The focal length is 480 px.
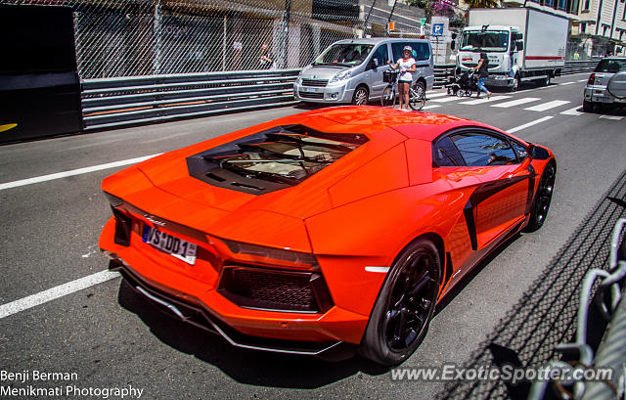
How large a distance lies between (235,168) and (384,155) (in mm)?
999

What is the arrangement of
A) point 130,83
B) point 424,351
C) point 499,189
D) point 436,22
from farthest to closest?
point 436,22, point 130,83, point 499,189, point 424,351

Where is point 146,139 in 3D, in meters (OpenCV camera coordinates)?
(-3.03, -1.10, 8.70)

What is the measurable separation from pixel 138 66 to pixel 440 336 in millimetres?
10153

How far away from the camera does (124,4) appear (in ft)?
34.6

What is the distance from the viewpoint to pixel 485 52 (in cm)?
2059

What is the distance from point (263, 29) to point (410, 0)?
30.9 meters

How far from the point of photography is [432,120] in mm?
3684

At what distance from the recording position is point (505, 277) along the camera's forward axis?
3.90m

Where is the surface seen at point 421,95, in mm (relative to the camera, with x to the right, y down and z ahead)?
(3537, -3425, 15672)

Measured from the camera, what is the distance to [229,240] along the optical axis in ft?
7.29

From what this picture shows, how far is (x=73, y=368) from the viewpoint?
257 centimetres

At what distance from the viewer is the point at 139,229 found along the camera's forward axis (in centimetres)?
272

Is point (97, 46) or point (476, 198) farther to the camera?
point (97, 46)

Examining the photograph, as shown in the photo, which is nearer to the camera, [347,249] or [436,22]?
[347,249]

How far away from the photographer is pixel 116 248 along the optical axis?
2.82 metres

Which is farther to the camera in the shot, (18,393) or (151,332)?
(151,332)

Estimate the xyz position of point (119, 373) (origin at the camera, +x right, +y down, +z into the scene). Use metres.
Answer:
(-1.03, 0.92, 2.54)

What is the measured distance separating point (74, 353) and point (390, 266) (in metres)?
1.83

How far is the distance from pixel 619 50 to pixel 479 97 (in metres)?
56.6

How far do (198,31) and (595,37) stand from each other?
2216 inches

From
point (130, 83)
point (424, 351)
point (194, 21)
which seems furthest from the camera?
point (194, 21)

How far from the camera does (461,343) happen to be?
9.73ft
